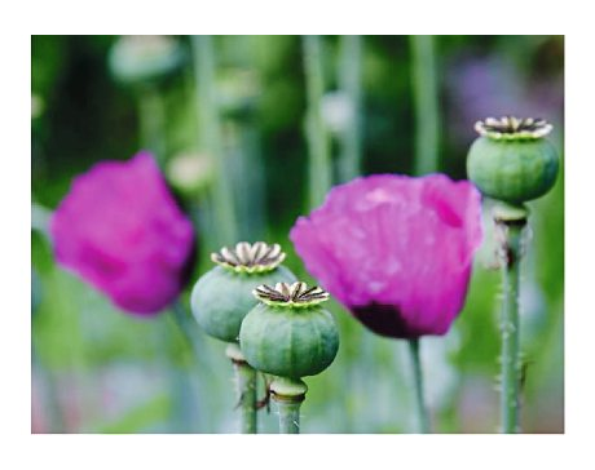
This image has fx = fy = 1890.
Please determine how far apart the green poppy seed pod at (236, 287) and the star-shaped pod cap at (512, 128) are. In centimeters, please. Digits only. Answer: 12.1
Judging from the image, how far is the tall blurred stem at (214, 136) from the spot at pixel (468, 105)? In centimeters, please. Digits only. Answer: 18.3
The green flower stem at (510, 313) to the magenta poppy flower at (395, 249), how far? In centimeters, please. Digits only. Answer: 4.9
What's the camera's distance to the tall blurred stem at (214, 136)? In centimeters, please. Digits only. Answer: 101.6
